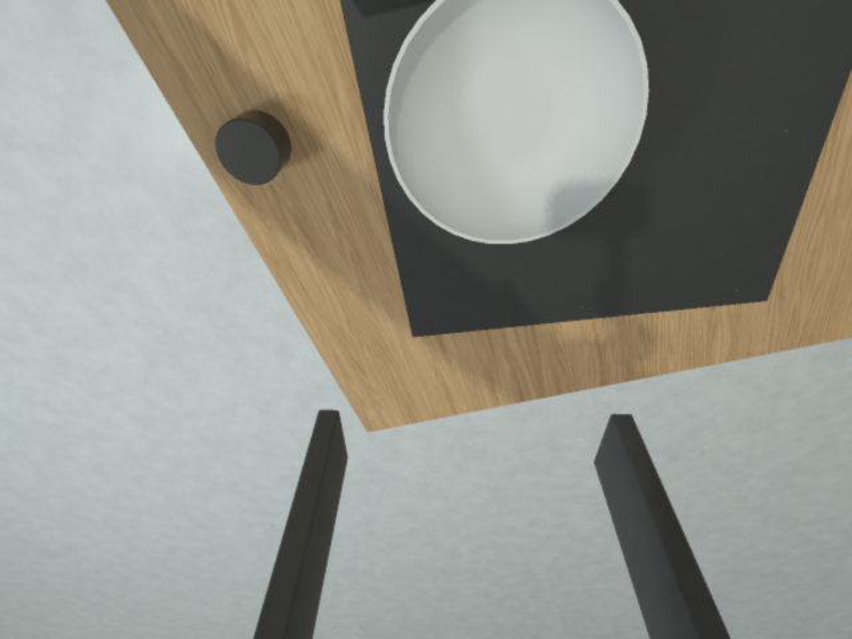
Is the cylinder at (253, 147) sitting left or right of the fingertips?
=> Looks like left.
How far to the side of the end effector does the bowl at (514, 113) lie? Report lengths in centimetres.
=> 4.9 cm to the right, more or less.
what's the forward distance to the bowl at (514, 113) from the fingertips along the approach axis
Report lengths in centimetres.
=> Approx. 30.3 cm.
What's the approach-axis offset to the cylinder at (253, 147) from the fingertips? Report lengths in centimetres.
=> Roughly 27.5 cm.
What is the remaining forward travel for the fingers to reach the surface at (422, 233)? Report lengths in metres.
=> Around 0.305 m to go.
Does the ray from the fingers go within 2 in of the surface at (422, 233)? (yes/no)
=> No
